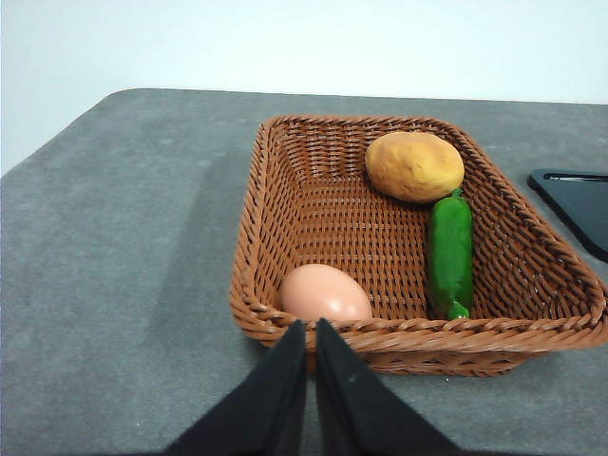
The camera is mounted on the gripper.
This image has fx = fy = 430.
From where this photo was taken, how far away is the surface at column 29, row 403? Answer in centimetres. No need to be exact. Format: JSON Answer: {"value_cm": 23}
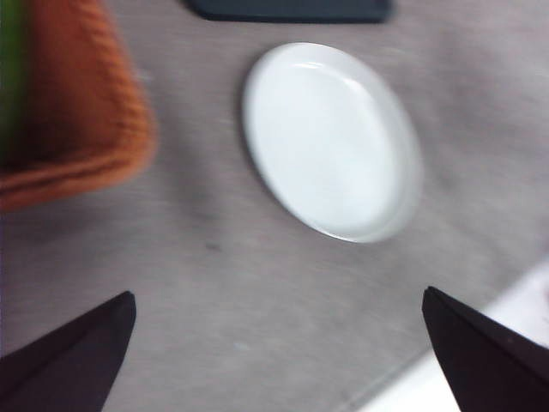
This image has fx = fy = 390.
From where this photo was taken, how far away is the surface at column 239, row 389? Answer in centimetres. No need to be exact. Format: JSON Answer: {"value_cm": 27}
